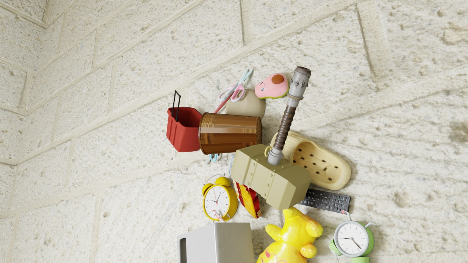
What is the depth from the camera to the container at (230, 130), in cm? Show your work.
Edges: (198, 133), (262, 133)
Real size across the line of sight ≈ 19.3 cm
Size in the image = 262 - 198 = 64 px
Focal length ≈ 340 px
Depth = focal length × real size / size in the image = 340 × 19.3 / 64 = 102.5 cm
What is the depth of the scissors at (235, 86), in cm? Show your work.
Edges: (219, 100), (253, 69)
Real size across the line of sight ≈ 15.4 cm
Size in the image = √((253 - 219)² + (100 - 69)²) = 46 px
Depth = focal length × real size / size in the image = 340 × 15.4 / 46 = 113.8 cm
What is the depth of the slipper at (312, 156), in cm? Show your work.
Edges: (283, 145), (348, 181)
Real size across the line of sight ≈ 19.7 cm
Size in the image = √((348 - 283)² + (181 - 145)²) = 74 px
Depth = focal length × real size / size in the image = 340 × 19.7 / 74 = 90.5 cm
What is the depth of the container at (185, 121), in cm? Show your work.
Edges: (179, 94), (177, 151)
Real size across the line of sight ≈ 19.8 cm
Size in the image = √((179 - 177)² + (151 - 94)²) = 57 px
Depth = focal length × real size / size in the image = 340 × 19.8 / 57 = 118.1 cm
